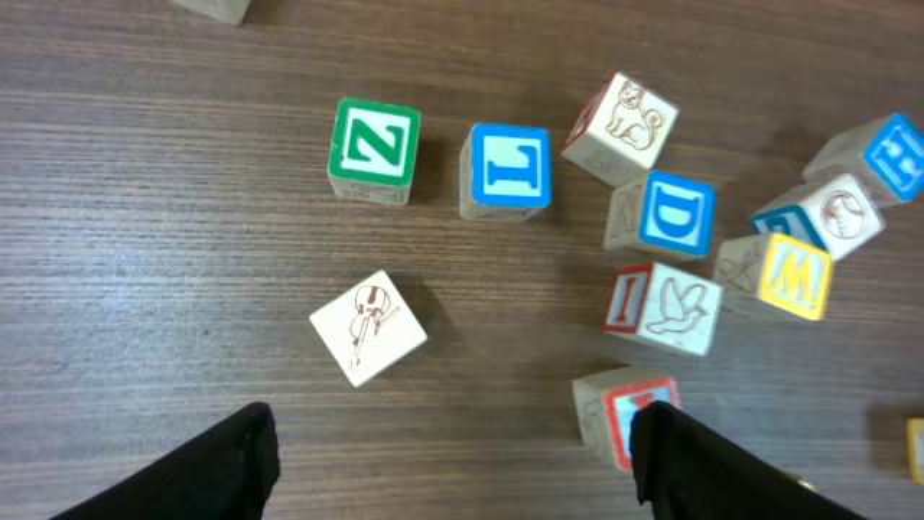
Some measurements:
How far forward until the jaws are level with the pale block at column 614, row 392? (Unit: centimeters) 6.3 cm.
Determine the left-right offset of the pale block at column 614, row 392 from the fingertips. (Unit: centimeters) Right 5.6 cm.
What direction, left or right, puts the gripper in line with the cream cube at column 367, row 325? Left.
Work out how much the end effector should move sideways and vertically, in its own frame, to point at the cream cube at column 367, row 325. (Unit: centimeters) Left 3.3 cm and down 2.0 cm.
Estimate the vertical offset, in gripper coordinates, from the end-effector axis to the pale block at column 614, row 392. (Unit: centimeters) Down 4.7 cm.
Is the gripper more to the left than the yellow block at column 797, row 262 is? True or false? True.
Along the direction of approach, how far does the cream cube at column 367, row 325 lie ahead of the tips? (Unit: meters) 0.067 m.
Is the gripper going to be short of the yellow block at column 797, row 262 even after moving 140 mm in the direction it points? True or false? False.
